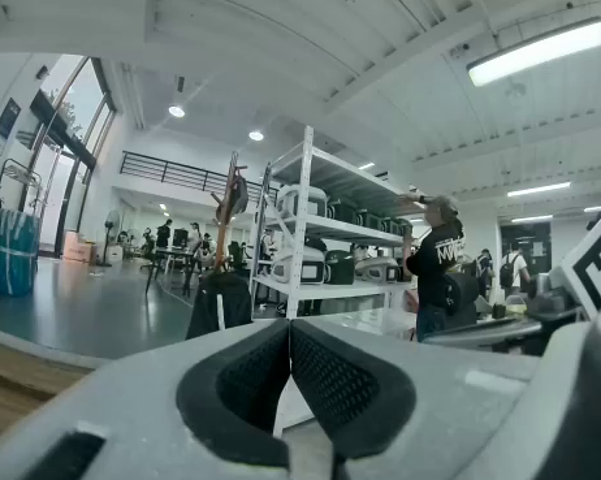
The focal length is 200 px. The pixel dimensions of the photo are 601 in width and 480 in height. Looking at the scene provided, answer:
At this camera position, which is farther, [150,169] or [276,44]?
[150,169]

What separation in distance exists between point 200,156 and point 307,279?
653.3 cm

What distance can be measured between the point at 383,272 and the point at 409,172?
241.2 cm

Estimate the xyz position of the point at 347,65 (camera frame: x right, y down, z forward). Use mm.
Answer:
(463, -1592, 1399)

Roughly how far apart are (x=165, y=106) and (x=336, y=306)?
6.819m

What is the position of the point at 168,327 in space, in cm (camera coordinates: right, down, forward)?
(-139.5, 96.5, 178.3)

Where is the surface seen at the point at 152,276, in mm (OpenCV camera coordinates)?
(-3235, 864, 3684)

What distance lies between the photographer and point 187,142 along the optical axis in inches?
221.33

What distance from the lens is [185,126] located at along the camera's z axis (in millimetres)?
5095

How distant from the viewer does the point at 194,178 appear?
19.194ft

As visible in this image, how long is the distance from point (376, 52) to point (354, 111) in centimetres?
81.3

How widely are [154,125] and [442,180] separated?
8288mm

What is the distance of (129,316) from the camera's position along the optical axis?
1727 millimetres

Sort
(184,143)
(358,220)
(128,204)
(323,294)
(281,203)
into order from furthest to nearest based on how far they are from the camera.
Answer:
(184,143) → (128,204) → (358,220) → (281,203) → (323,294)

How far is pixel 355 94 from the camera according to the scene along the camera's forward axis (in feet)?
5.231

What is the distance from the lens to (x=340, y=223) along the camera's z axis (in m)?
1.218

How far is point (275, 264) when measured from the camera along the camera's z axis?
1.344 metres

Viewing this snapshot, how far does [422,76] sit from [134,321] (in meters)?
3.875

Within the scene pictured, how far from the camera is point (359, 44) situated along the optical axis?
1170 mm

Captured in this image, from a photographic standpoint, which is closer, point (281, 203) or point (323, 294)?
point (323, 294)

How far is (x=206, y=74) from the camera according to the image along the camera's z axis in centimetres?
130.9

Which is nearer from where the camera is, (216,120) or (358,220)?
(358,220)

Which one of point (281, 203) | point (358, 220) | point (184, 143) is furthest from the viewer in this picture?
point (184, 143)
